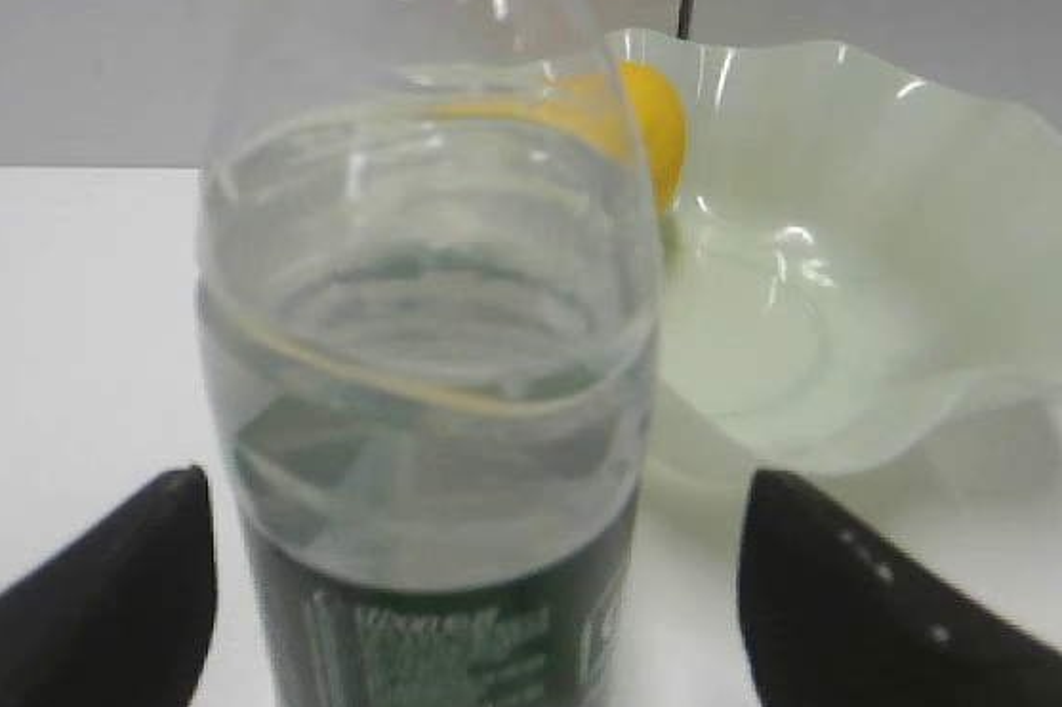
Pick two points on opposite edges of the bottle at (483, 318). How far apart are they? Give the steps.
Physical size ≈ 14.1 cm
Edge pixels: (199, 318), (654, 318)
Apparent size = 654 − 199 = 455 px
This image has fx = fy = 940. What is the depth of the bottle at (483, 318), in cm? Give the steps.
Distance = focal length × physical size / apparent size = 940 × 14.1 / 455 = 29.1 cm
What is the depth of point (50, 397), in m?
0.265
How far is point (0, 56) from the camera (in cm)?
36.3
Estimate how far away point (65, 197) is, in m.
0.364
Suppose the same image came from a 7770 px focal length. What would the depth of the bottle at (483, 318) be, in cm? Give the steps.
Distance = focal length × physical size / apparent size = 7770 × 14.1 / 455 = 240.8 cm
